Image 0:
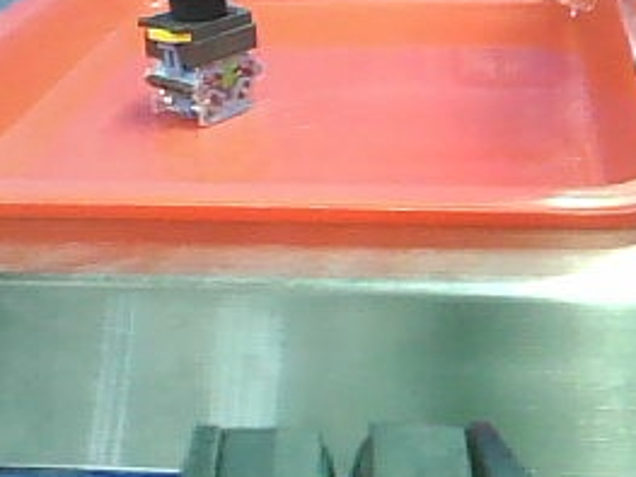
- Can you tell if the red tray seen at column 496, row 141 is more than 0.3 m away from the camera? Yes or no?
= Yes.
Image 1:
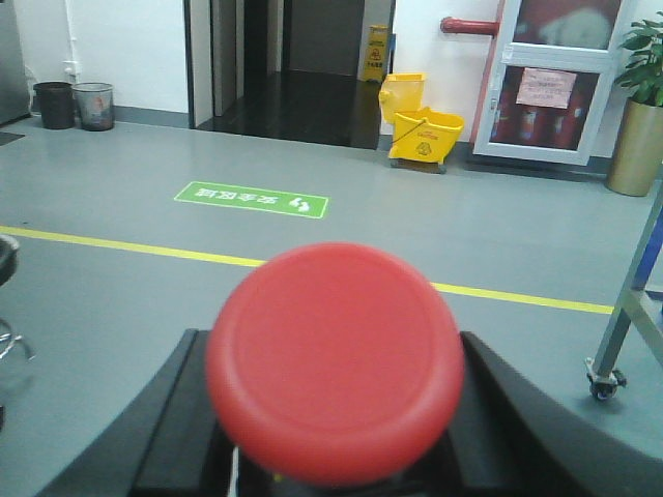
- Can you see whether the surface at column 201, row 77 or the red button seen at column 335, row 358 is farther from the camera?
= surface at column 201, row 77
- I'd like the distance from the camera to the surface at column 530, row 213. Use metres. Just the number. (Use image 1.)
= 2.826
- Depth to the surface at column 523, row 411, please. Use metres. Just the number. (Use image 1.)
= 0.087
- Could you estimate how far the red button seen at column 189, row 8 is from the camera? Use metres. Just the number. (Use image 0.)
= 0.433
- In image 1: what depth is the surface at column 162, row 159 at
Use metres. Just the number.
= 3.190
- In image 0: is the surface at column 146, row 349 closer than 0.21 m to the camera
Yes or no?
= No.
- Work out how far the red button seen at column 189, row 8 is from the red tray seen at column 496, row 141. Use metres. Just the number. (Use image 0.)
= 0.121
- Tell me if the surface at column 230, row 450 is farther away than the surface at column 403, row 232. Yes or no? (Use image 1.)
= No.
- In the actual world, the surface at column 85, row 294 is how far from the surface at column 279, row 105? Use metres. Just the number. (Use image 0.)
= 0.180
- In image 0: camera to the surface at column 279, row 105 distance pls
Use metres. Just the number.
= 0.464
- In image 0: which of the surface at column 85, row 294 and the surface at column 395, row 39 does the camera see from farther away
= surface at column 395, row 39
